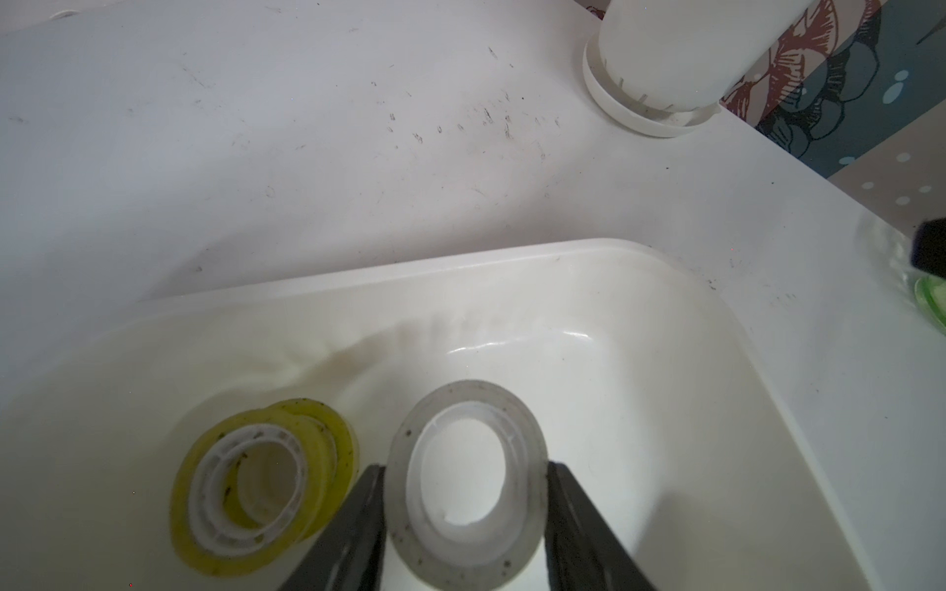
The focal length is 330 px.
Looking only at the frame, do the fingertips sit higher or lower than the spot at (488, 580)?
higher

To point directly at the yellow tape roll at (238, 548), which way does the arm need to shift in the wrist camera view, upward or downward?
down

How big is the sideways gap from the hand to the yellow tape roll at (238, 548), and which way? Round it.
left: 7cm

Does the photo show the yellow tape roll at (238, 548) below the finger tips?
yes

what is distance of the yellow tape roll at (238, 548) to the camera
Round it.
10cm

